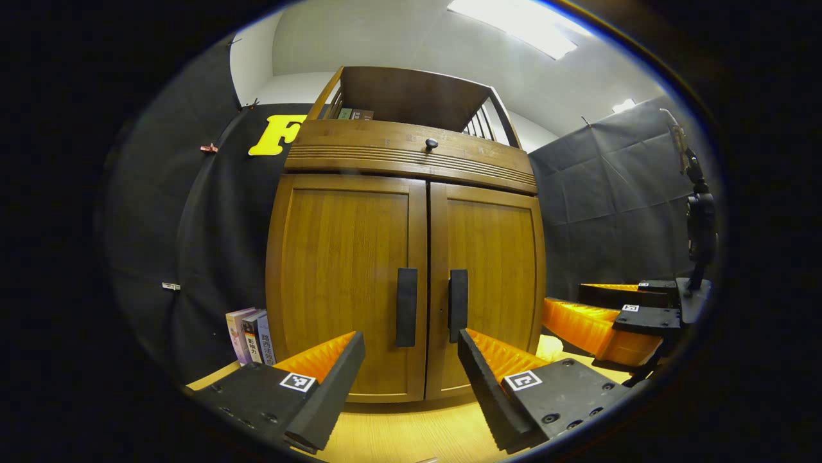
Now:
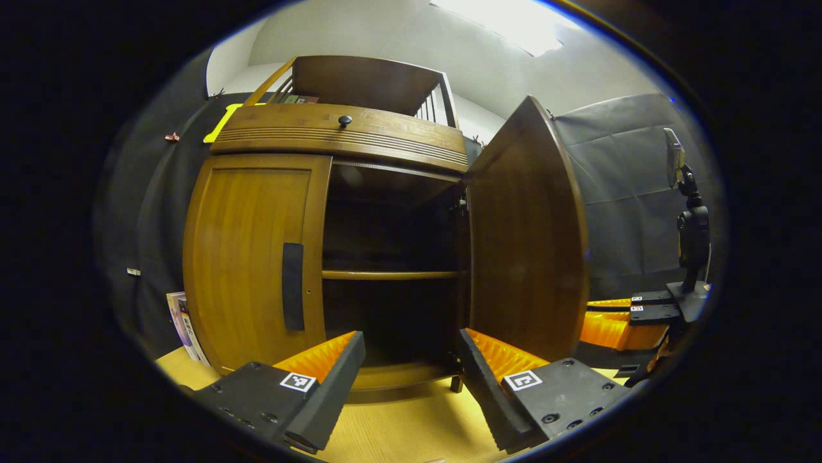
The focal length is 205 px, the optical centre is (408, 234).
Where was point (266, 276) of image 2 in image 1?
[371, 298]
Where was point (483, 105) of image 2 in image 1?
[517, 110]
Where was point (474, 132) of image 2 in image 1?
hidden
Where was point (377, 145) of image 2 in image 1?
[464, 170]
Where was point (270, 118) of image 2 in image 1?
[349, 136]
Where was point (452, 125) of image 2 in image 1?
[515, 145]
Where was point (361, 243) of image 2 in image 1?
hidden
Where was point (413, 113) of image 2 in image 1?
[469, 130]
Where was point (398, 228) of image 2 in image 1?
hidden
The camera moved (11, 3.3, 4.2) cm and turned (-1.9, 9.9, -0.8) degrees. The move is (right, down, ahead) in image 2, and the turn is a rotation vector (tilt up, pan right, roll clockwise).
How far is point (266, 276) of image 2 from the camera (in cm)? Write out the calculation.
Same point in image 1: (371, 298)
Lens distortion: too large to triangulate
Estimated depth ≈ 26.6 cm
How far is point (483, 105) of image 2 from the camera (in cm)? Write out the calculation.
Same point in image 1: (517, 110)
Lens distortion: too large to triangulate
Estimated depth ≈ 195.4 cm
